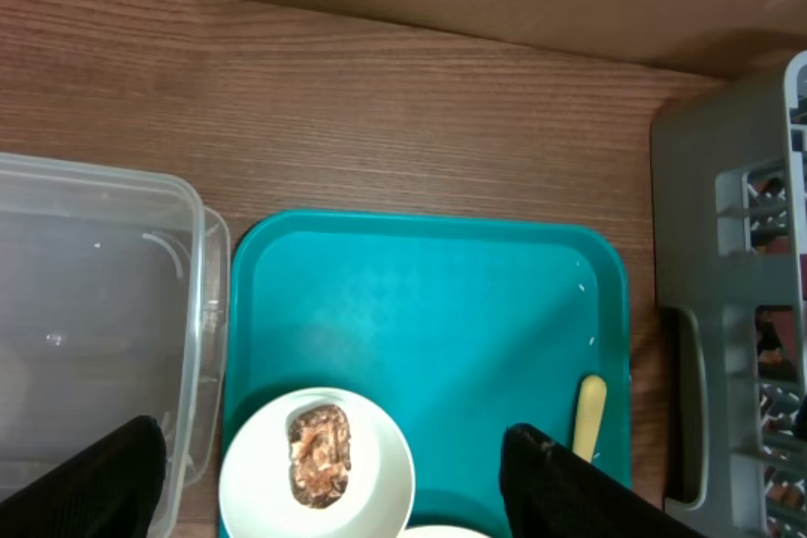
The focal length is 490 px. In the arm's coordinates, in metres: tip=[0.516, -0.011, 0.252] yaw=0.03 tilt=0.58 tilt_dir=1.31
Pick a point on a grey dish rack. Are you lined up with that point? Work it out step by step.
Grey dish rack: at (733, 139)
Spot straight below the gripper: (267, 351)
Offset right in the picture ≈ 0.320 m
Offset up in the picture ≈ 0.151 m
Picture right, in the arm's axes = (cos(yaw), sin(yaw)) = (cos(0.03), sin(0.03)) = (1.000, 0.030)
Picture up, in the arm's axes = (-sin(yaw), cos(yaw)) = (-0.030, 1.000)
Move = offset right · picture right + offset up · picture up = 0.320 · (1.000, 0.030) + 0.151 · (-0.030, 1.000) = (0.315, 0.161) m
New position = tip + move = (0.516, -0.011) + (0.315, 0.161) = (0.831, 0.150) m
Length of the move = √(0.315² + 0.161²) = 0.354 m
Lined up (within 0.02 m)? 0.354 ≥ 0.02, so no
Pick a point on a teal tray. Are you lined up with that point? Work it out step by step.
Teal tray: at (455, 316)
Spot straight below the gripper: (267, 351)
Offset right in the picture ≈ 0.139 m
Offset up in the picture ≈ 0.026 m
Picture right, in the arm's axes = (cos(yaw), sin(yaw)) = (cos(0.03), sin(0.03)) = (1.000, 0.030)
Picture up, in the arm's axes = (-sin(yaw), cos(yaw)) = (-0.030, 1.000)
Move = offset right · picture right + offset up · picture up = 0.139 · (1.000, 0.030) + 0.026 · (-0.030, 1.000) = (0.138, 0.030) m
New position = tip + move = (0.516, -0.011) + (0.138, 0.030) = (0.654, 0.019) m
Length of the move = √(0.138² + 0.030²) = 0.141 m
Lined up (within 0.02 m)? 0.141 ≥ 0.02, so no
